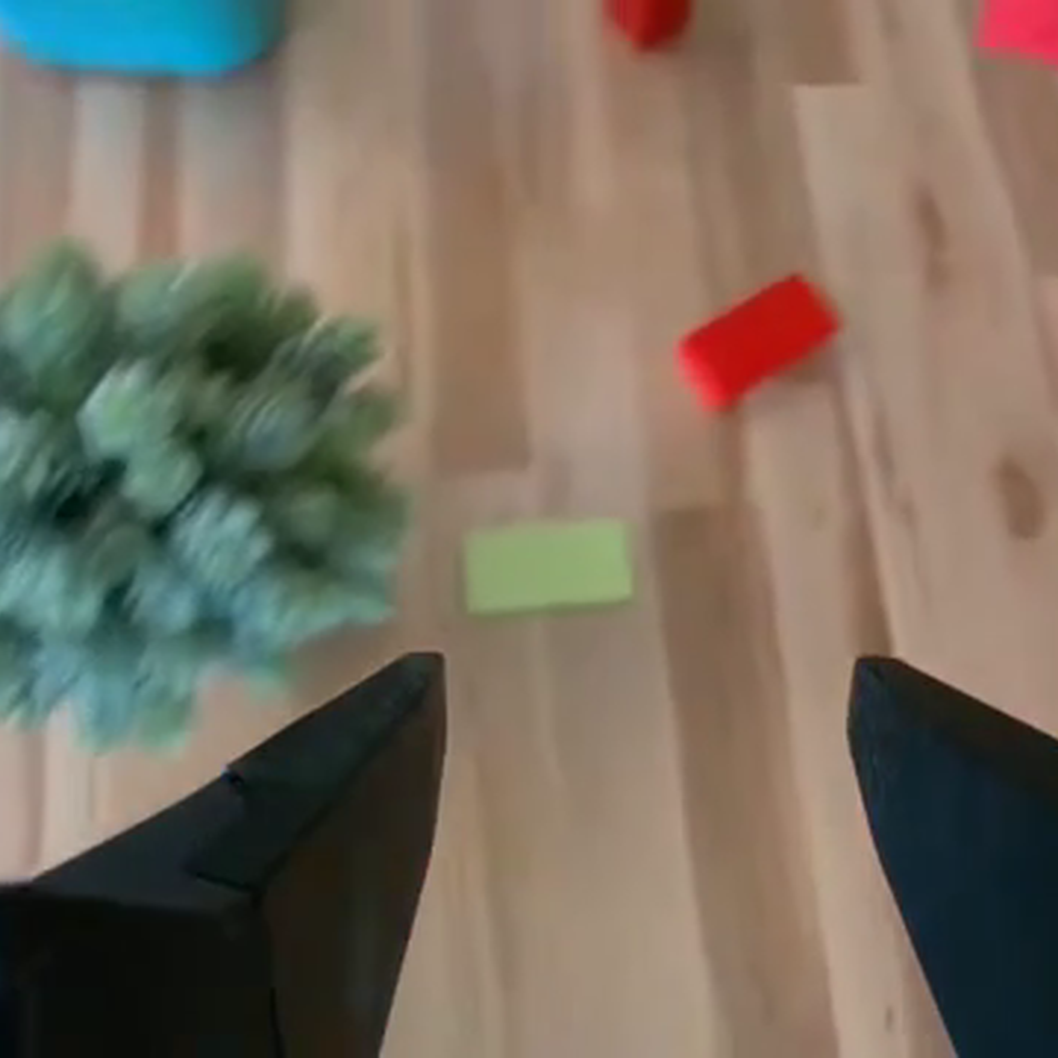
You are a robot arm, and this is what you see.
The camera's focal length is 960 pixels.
the red block seen at [759, 339] physical width: 3.2 cm.
the red block seen at [759, 339] long side: 6.5 cm.
the red block seen at [759, 339] depth estimate: 38.1 cm.
